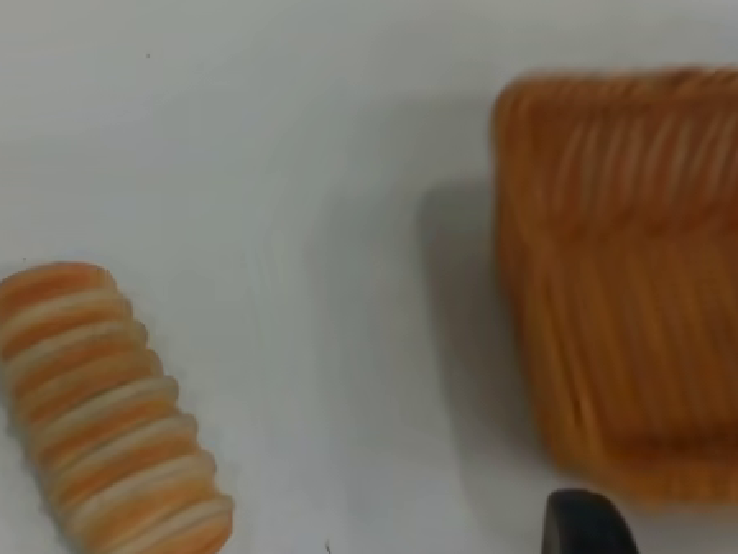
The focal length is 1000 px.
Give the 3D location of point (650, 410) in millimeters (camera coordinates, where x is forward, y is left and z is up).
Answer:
(483, -135, -64)

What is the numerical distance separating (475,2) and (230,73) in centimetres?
16.9

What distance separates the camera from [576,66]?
619 millimetres

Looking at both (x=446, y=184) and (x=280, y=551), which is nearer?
(x=280, y=551)

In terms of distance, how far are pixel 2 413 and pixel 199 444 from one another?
0.082 m

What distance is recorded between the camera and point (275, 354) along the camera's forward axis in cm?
46.6

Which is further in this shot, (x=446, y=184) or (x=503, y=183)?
(x=446, y=184)

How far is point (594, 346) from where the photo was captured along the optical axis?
19.44 inches

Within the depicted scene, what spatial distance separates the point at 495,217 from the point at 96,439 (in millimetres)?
209

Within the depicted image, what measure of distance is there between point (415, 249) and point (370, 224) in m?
0.026

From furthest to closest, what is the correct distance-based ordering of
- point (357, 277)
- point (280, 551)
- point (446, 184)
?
1. point (446, 184)
2. point (357, 277)
3. point (280, 551)

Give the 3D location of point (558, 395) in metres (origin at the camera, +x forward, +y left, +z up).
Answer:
(0.431, -0.081, -0.051)

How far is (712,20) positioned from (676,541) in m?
0.363

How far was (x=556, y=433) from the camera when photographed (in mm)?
438

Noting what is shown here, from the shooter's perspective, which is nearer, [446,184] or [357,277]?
[357,277]

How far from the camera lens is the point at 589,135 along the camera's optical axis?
0.484 metres

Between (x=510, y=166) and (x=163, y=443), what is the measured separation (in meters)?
0.194

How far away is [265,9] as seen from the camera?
573 millimetres

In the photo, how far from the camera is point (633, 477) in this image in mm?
407

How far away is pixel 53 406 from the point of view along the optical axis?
388 millimetres

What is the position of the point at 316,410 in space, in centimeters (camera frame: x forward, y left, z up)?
(45.8, 2.4, -6.1)

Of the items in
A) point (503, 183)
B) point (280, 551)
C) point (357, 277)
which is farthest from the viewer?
point (357, 277)

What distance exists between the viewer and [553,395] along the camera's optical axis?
435mm
